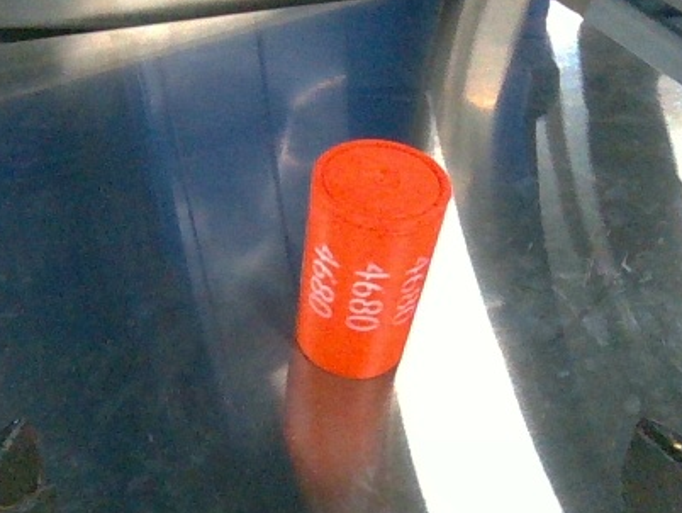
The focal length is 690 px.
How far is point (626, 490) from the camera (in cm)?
10.2
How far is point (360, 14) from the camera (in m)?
0.554
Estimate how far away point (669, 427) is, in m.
0.281
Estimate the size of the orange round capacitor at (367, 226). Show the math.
Real size ≈ 9.5 cm
Edges: (325, 367), (394, 141)
Size in pixels = √((394 - 325)² + (367 - 141)²) = 236 px
